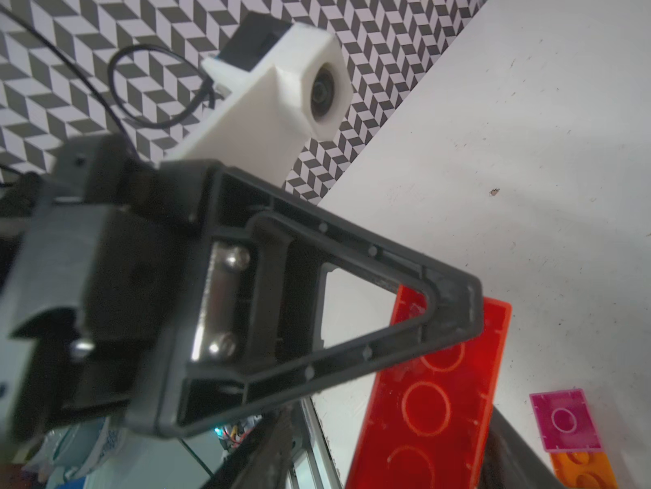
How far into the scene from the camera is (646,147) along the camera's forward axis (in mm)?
203

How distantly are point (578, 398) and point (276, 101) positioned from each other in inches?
9.35

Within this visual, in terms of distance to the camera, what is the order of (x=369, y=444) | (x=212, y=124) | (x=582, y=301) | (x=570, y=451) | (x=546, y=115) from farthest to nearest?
(x=546, y=115), (x=582, y=301), (x=570, y=451), (x=212, y=124), (x=369, y=444)

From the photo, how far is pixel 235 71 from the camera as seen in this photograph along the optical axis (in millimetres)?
124

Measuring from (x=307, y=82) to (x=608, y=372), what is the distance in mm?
247

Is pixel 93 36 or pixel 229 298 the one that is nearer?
pixel 229 298

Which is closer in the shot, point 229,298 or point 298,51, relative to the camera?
point 229,298

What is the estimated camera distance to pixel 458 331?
0.065 m

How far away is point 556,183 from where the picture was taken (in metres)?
0.242

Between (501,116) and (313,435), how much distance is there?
42.3cm

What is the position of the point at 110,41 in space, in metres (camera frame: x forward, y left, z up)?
(0.400, 0.269, 0.240)

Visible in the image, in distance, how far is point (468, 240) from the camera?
0.277 meters

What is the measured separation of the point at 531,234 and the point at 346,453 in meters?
0.266

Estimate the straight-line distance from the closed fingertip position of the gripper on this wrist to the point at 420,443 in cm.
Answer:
3.0

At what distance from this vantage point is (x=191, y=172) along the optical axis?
8.3cm

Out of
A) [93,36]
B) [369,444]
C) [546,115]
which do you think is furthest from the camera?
[93,36]

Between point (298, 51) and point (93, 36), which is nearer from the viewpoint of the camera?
point (298, 51)

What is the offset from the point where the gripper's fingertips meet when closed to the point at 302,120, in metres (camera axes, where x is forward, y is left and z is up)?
(0.033, 0.027, 0.105)

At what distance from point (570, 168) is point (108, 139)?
0.339m

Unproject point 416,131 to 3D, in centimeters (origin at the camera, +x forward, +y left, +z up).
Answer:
(44.6, -15.5, 17.6)

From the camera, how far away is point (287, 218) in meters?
0.081

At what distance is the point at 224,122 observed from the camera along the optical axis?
0.110 meters

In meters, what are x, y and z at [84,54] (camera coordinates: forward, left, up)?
(0.399, 0.298, 0.221)

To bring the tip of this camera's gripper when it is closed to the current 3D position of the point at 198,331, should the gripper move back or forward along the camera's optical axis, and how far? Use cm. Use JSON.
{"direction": "back", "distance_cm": 2.0}

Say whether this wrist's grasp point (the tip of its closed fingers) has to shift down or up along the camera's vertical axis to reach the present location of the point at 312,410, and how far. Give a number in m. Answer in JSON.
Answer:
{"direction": "down", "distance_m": 0.122}

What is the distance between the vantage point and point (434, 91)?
0.469m

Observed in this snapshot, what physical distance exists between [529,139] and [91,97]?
1.851ft
